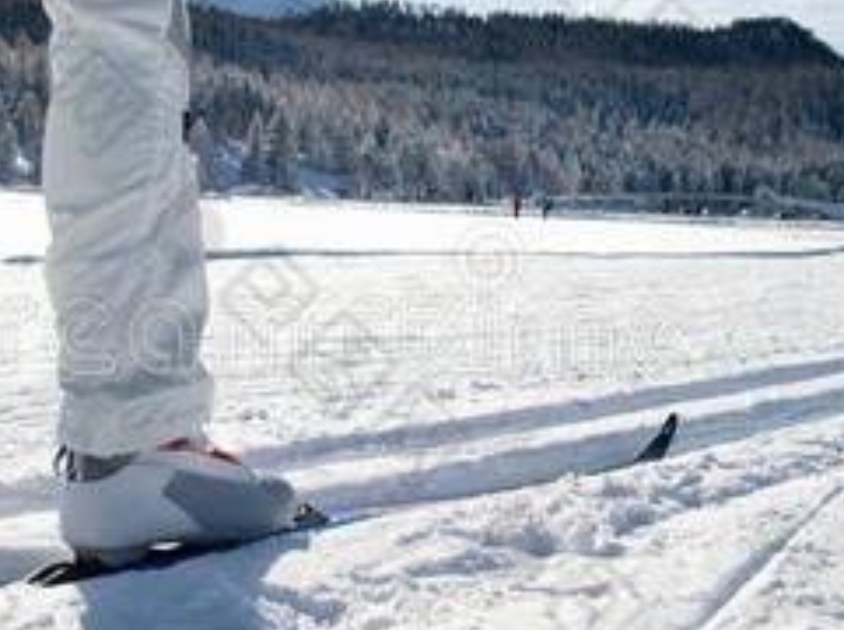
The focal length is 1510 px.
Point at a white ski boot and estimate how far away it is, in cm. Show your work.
Location: (166, 502)
Endpoints: (57, 509), (295, 498)
Span in the image = √((295 - 57)² + (509 - 498)²) = 238 px
True span ≈ 28.1 cm
Depth = focal length · true span / span in the image = 1510 · 28.1 / 238 = 178.3 cm
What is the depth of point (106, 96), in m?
1.709
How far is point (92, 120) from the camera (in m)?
1.707
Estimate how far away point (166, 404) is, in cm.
174.4
